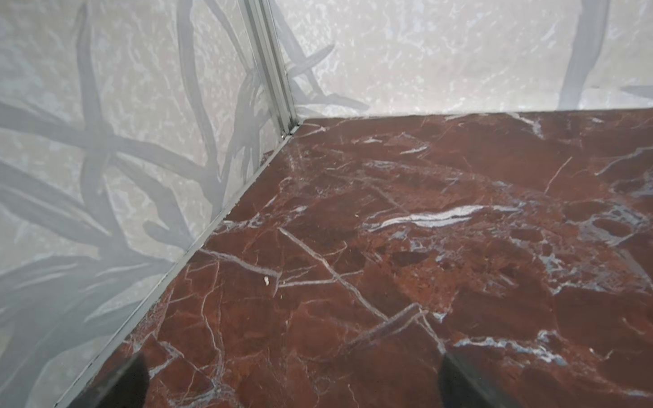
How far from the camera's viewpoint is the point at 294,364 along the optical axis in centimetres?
20.7

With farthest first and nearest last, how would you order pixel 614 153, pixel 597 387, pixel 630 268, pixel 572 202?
1. pixel 614 153
2. pixel 572 202
3. pixel 630 268
4. pixel 597 387

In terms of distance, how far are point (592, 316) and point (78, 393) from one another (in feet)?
1.180

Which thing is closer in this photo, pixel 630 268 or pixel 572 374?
pixel 572 374

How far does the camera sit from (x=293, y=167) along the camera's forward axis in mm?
394

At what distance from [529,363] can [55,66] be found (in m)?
0.409

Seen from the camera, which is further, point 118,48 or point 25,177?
point 118,48

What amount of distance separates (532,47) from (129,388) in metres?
0.469

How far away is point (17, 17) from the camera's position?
21.3cm

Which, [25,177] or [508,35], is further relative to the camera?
[508,35]

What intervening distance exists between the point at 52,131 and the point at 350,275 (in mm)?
287

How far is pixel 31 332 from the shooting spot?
24.1 cm

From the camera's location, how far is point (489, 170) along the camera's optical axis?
318 millimetres

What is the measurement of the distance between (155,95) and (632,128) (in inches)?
19.38

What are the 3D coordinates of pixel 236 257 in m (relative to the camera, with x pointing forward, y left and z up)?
(0.293, 0.091, -0.049)

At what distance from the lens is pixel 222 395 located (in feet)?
0.652

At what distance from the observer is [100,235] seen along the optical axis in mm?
287

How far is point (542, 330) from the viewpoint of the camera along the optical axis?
0.200m

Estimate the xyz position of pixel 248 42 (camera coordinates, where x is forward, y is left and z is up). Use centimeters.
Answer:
(45.6, 12.3, 23.6)

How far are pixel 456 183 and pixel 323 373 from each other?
211 mm

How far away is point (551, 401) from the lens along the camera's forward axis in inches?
6.82

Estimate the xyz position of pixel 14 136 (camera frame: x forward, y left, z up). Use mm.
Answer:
(219, 256, 52)

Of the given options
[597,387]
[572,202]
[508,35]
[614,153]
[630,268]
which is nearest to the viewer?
[597,387]
